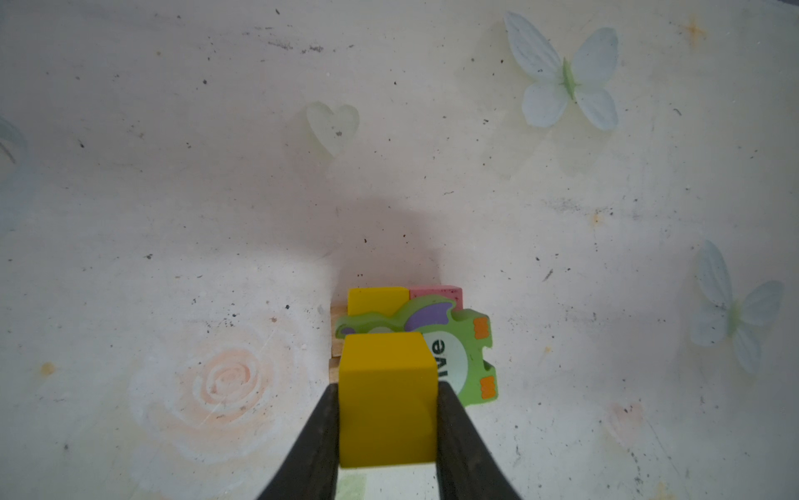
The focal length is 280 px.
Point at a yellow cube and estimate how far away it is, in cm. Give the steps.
Location: (387, 368)
Opposite edges: (339, 400), (436, 398)
Size in the image = √((436 - 339)² + (400 - 398)²) = 97 px
Real size ≈ 2.9 cm
Distance = focal length · real size / size in the image = 280 · 2.9 / 97 = 8.4 cm
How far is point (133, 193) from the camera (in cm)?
15.7
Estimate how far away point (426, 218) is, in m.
0.191
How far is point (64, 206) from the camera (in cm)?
15.0
